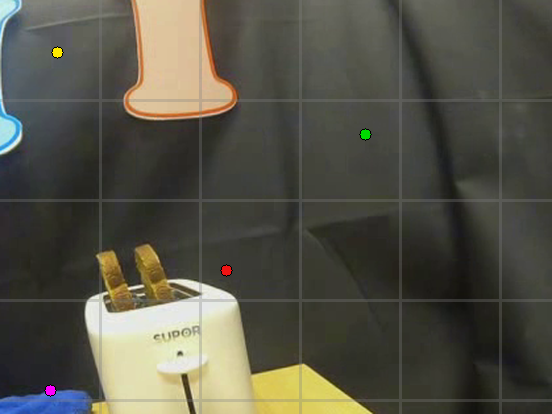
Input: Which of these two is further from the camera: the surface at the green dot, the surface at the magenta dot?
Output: The surface at the green dot, it's more distant.
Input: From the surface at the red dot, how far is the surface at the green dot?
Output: Around 30.0 centimetres, point to point.
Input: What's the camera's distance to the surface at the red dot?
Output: I'd say 57.2 centimetres.
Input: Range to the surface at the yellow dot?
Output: Approximately 49.9 centimetres.
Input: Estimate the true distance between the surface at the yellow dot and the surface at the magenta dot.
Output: Best guess: 52.8 centimetres.
